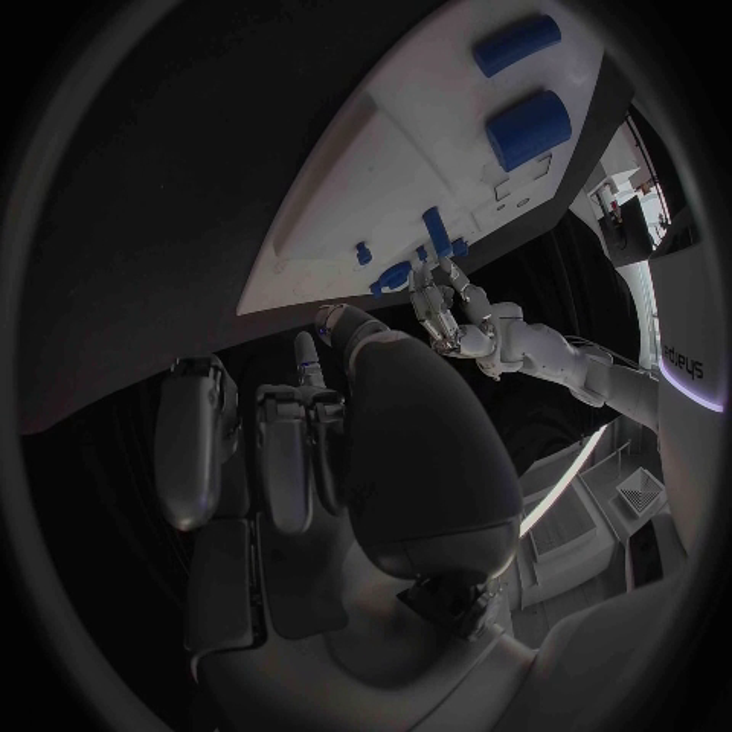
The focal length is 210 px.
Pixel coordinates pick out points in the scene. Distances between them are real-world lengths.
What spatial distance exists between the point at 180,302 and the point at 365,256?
0.544 ft

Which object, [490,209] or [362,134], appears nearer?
[362,134]

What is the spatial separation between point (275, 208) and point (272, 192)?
0.46 inches

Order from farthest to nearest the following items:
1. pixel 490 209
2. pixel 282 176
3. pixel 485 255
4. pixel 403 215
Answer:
pixel 485 255, pixel 490 209, pixel 403 215, pixel 282 176

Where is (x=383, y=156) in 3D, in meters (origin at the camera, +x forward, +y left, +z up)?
(0.088, -0.012, 0.089)

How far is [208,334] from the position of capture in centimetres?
20.4

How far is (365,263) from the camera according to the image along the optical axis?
17.3 cm

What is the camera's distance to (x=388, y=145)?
0.269 ft

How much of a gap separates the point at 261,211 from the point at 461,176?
169mm

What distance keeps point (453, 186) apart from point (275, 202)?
0.16 m

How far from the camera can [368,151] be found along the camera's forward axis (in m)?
0.08

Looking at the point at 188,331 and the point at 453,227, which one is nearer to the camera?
the point at 188,331

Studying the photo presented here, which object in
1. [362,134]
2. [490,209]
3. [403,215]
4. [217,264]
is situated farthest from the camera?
[490,209]

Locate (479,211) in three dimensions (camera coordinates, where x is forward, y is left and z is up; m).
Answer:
(0.219, -0.159, 0.165)

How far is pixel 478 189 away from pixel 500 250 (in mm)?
450

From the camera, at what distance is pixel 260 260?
143 millimetres

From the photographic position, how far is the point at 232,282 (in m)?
0.16

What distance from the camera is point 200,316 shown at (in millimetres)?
167

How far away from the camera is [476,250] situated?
0.41 metres

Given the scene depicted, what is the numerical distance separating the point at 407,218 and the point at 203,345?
260 mm

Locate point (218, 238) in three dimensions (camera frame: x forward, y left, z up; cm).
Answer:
(10.9, 9.5, 6.8)

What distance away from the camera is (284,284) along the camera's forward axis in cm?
19.6

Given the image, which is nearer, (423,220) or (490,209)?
(423,220)
